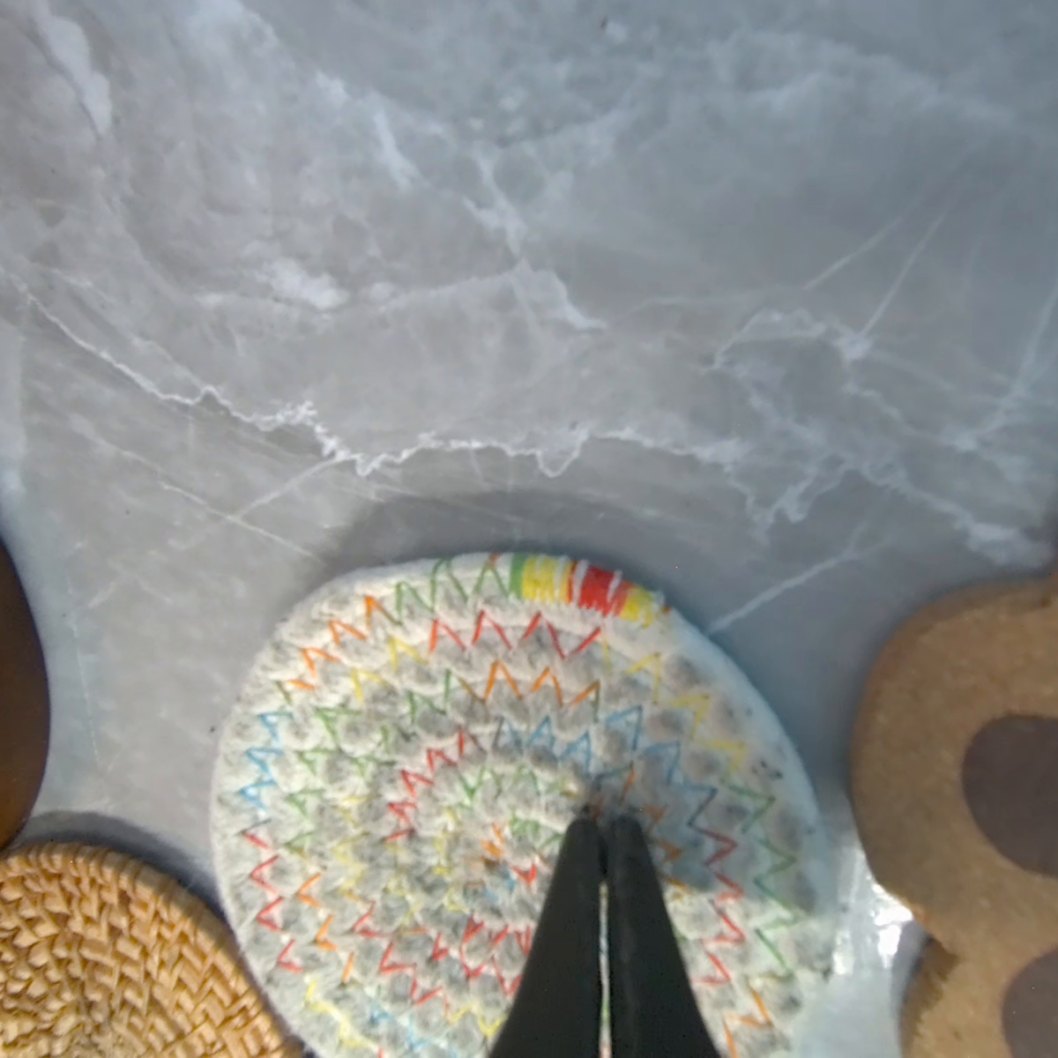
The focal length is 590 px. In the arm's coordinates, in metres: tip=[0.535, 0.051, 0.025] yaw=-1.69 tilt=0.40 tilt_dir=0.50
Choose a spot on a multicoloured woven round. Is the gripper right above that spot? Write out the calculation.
Multicoloured woven round: pixel (471, 696)
Going straight down, the gripper lands at: (616, 818)
Error right in the picture ≈ -0.023 m
Error up in the picture ≈ 0.021 m
Picture right, in the arm's axes = (cos(yaw), sin(yaw)) = (cos(-1.69), sin(-1.69)) = (-0.119, -0.993)
Picture up, in the arm's axes = (-sin(yaw), cos(yaw)) = (0.993, -0.119)
Move = error right × picture right + error up × picture up = -0.023 × (-0.119, -0.993) + 0.021 × (0.993, -0.119) = (0.024, 0.020) m
Target = tip + move = (0.535, 0.051) + (0.024, 0.020) = (0.559, 0.071) m
Distance to move = √(0.024² + 0.020²) = 0.031 m
Lined up (within 0.02 m)? 0.031 ≥ 0.02, so no
